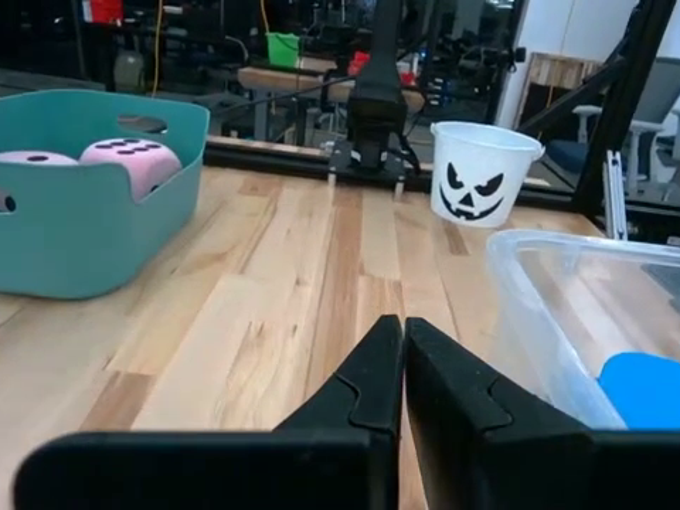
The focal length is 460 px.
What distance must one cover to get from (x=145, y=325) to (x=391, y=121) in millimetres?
477

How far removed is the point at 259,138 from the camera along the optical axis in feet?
6.985

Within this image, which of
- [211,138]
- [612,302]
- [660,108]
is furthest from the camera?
[660,108]

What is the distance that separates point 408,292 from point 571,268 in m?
0.239

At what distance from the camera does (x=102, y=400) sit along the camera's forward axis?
0.973 feet

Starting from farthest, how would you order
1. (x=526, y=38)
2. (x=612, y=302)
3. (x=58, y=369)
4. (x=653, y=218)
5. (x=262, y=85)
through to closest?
(x=526, y=38) → (x=262, y=85) → (x=653, y=218) → (x=58, y=369) → (x=612, y=302)

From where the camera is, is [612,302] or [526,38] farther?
[526,38]

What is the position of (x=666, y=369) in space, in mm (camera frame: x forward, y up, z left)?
(211, -55, -158)

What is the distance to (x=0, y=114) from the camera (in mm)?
461

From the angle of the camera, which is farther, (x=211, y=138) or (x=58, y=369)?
(x=211, y=138)

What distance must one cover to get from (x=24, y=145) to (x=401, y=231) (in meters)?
0.428

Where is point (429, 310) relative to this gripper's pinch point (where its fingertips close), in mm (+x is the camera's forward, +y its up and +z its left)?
(320, -33, -69)

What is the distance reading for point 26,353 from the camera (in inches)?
12.90

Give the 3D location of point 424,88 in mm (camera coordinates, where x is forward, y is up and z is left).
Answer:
(2067, 755, -385)

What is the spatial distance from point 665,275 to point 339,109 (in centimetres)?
183.9

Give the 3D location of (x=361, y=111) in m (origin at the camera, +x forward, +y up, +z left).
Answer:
(0.685, 0.214, -0.034)

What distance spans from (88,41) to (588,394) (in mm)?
5791

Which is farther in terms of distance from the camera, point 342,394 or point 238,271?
point 238,271

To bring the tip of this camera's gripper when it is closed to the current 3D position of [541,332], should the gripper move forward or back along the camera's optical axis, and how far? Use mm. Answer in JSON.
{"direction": "forward", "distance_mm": 39}

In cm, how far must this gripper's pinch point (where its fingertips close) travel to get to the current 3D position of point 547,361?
5.7

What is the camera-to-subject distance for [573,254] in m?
0.219

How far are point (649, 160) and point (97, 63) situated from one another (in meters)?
5.098

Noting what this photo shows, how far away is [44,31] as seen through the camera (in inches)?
188.15

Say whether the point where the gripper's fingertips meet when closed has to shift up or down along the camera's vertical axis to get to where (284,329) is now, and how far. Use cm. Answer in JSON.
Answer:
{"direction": "down", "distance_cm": 4.1}

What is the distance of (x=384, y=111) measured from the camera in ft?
2.229

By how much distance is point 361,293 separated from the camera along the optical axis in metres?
0.446

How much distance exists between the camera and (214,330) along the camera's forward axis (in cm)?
37.1
